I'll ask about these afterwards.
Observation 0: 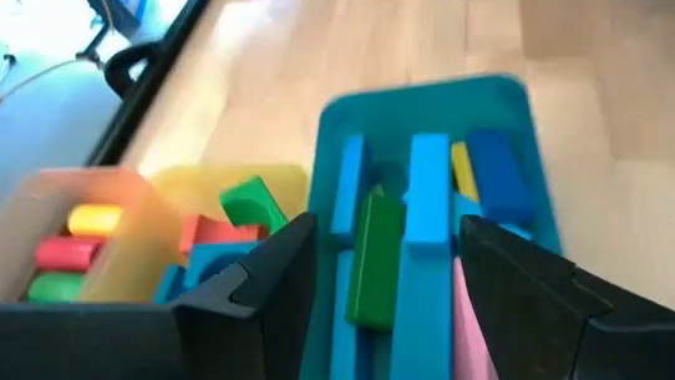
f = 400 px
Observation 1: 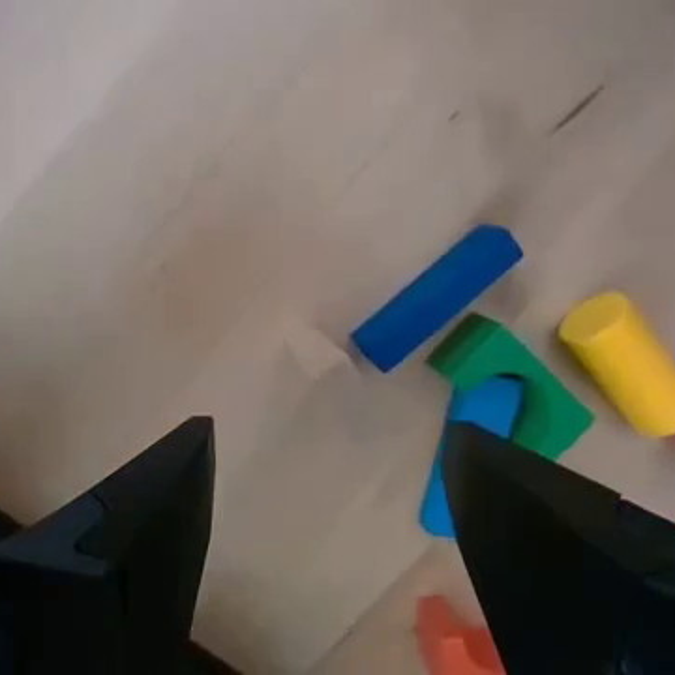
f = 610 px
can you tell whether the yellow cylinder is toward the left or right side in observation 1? right
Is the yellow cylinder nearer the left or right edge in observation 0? left
